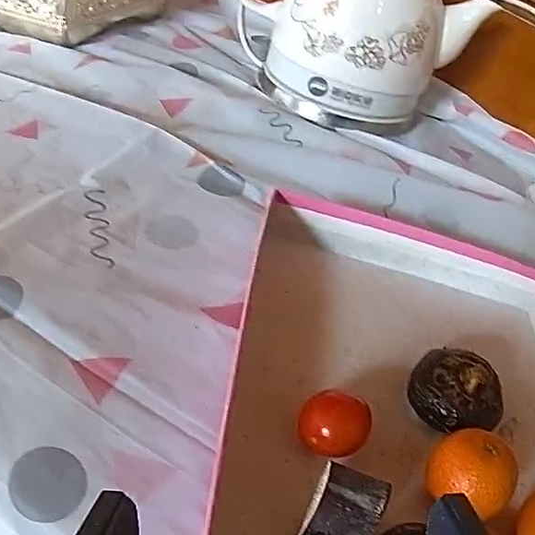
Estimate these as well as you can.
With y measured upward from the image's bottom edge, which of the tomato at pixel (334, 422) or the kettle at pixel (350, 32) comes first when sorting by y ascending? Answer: the tomato
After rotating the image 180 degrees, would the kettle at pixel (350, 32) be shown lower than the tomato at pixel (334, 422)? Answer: yes
